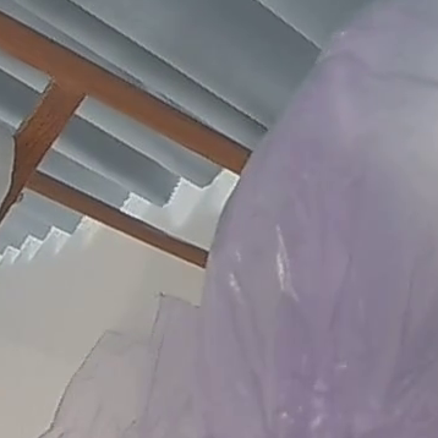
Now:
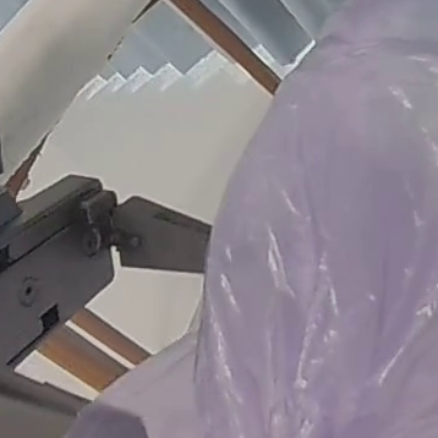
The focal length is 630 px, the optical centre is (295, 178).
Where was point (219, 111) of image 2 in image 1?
[112, 265]
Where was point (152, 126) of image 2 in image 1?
[58, 296]
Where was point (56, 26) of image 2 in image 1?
out of view
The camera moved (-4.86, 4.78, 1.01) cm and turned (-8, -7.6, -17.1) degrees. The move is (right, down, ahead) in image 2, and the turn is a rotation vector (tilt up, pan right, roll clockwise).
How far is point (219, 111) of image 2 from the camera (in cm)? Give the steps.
In image 1: (112, 265)
Lens distortion: small
With the camera's turn undone = (112, 265) rotated by (8, 7.6, 17.1) degrees = (195, 133)
Shift in x = 195 - 219 = -24 px
Pixels from centre = 195 - 295 = -100 px
Depth = (focal length * move right - pixels from centre * move ahead) / shift = (630 * (-4.86) - (-100) * 1.01) / (-24) = (-3061.8 - (-101)) / (-24) = -2960.8 / (-24) = 123.4 cm
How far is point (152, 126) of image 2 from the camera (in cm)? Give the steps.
In image 1: (58, 296)
Lens distortion: too large to triangulate
Depth by eye ≈ 141.5 cm
